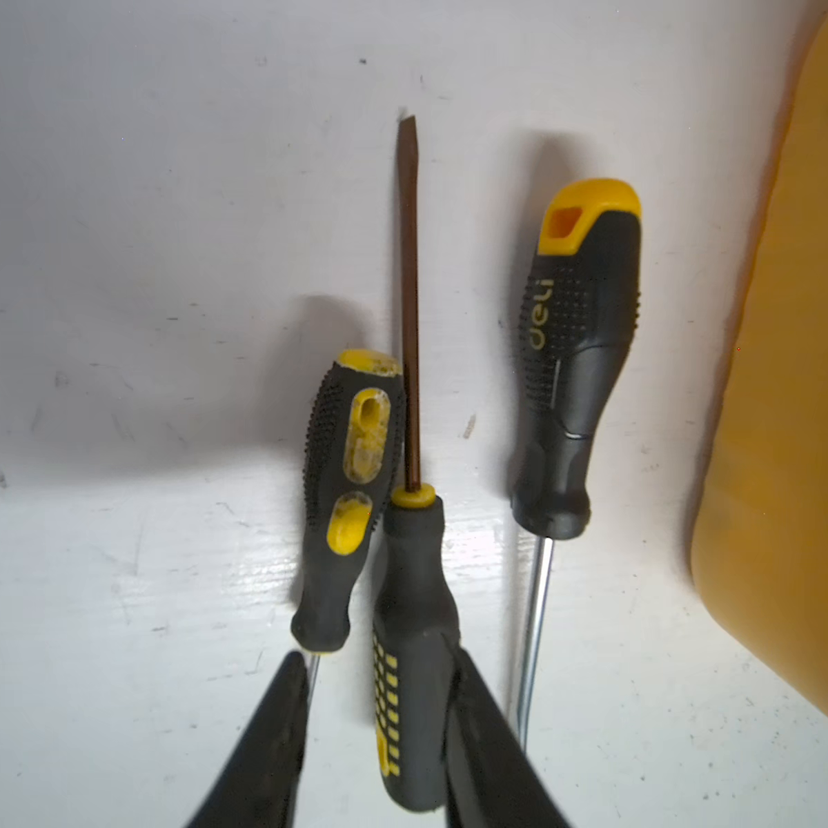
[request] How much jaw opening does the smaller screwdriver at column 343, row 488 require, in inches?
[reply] About 0.8 in.
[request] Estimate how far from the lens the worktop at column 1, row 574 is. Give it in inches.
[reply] The camera is 5.0 in from the worktop at column 1, row 574.
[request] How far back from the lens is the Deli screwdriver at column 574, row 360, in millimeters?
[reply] The camera is 124 mm from the Deli screwdriver at column 574, row 360.
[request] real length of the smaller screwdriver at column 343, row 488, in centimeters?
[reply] It comes to about 8.3 cm.
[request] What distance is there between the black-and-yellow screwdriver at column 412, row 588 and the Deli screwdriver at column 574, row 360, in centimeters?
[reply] I get 7.5 cm.
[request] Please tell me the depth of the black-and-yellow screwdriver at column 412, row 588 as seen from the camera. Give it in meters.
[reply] 0.134 m or so.
